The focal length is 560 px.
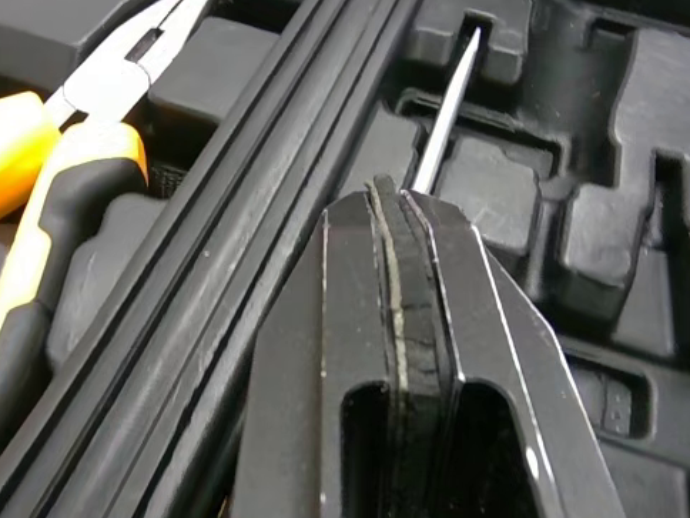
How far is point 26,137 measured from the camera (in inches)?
4.43

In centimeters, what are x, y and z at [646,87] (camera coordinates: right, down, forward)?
(7.4, -4.2, 13.2)

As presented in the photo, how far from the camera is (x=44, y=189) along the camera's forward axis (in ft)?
0.351

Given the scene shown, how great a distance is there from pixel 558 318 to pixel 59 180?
99 mm

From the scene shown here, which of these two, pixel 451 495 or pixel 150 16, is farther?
pixel 150 16

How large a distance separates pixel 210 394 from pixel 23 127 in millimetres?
69

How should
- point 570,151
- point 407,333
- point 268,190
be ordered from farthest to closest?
point 570,151
point 268,190
point 407,333

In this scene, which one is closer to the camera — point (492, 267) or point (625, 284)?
point (492, 267)

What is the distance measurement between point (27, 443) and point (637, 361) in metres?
0.104

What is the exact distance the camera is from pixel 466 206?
113 mm

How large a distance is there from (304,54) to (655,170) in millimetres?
84

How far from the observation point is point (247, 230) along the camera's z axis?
0.100m

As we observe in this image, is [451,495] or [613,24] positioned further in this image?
[613,24]

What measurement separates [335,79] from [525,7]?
0.063 m

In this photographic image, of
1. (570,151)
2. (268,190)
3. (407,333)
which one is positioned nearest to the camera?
(407,333)

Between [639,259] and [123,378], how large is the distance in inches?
3.95

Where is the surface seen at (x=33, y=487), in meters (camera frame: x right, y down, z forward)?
(-0.043, 0.031, 0.080)

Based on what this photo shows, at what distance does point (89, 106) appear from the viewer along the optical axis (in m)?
0.119

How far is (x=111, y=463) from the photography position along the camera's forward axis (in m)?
0.082

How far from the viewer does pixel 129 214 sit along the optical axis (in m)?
0.106

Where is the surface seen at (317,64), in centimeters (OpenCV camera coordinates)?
(-0.6, -4.3, 12.3)

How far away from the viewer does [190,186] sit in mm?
102

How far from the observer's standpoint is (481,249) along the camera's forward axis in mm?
71
